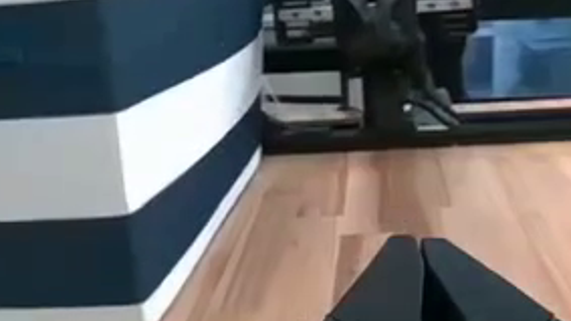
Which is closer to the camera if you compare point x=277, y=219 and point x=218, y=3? Point x=218, y=3.
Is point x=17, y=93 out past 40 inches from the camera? No.
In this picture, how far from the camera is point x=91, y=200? Roughly 16.7 inches.
